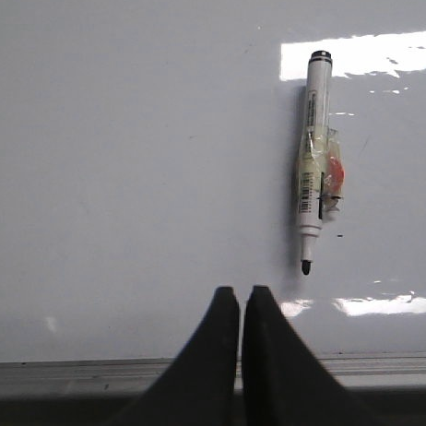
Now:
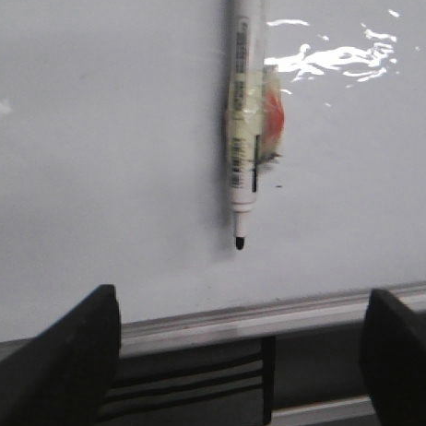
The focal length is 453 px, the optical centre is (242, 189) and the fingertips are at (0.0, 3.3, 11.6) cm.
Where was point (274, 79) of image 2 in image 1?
[335, 143]
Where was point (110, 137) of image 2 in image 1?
[203, 180]
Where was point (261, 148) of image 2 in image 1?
[325, 187]
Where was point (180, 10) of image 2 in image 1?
[266, 97]
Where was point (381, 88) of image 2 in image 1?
[423, 164]
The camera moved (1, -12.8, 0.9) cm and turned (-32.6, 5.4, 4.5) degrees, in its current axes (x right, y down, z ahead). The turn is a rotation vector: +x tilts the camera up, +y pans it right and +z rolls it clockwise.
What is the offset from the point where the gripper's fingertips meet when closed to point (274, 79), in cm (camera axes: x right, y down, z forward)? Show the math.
Match in image 1: (335, 143)
Lens distortion: small
With the camera's turn undone = (335, 143) rotated by (32.6, -5.4, -4.5) degrees = (292, -174)
Disparity in y = -174 − 79 = -253 px
Pixels from centre = -174 − 189 = -363 px
Depth = (focal length × move down − pixels from centre × move ahead) ÷ disparity = (453 × (-12.8) − (-363) × 0.9) ÷ (-253) = (-5798.4 − (-326.7)) ÷ (-253) = -5471.7 ÷ (-253) = 21.6 cm
Right of the camera = (x − centre x) × depth ÷ focal length = (274 − 242) × 21.6 ÷ 453 = 1.5 cm
Down from the camera = (y − centre y) × depth ÷ focal length = (79 − 189) × 21.6 ÷ 453 = -5.2 cm
From the fingertips = (right, down, depth) − fingertips = (1.5, -5.2, 21.6) − (0.0, 3.3, 11.6) = (1.5, -8.5, 10.0) cm
If I closed now, would that point be between the fingertips? no
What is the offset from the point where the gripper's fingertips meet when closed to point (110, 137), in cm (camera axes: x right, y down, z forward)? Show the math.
Match in image 1: (203, 180)
Lens distortion: small
With the camera's turn undone = (203, 180) rotated by (32.6, -5.4, -4.5) degrees = (133, -110)
Disparity in y = -110 − 137 = -247 px
Pixels from centre = -110 − 189 = -299 px
Depth = (focal length × move down − pixels from centre × move ahead) ÷ disparity = (453 × (-12.8) − (-299) × 0.9) ÷ (-247) = (-5798.4 − (-269.1)) ÷ (-247) = -5529.3 ÷ (-247) = 22.4 cm
Right of the camera = (x − centre x) × depth ÷ focal length = (110 − 242) × 22.4 ÷ 453 = -6.5 cm
Down from the camera = (y − centre y) × depth ÷ focal length = (137 − 189) × 22.4 ÷ 453 = -2.6 cm
From the fingertips = (right, down, depth) − fingertips = (-6.5, -2.6, 22.4) − (0.0, 3.3, 11.6) = (-6.5, -5.9, 10.8) cm
If I closed now, would that point be between the fingertips? no
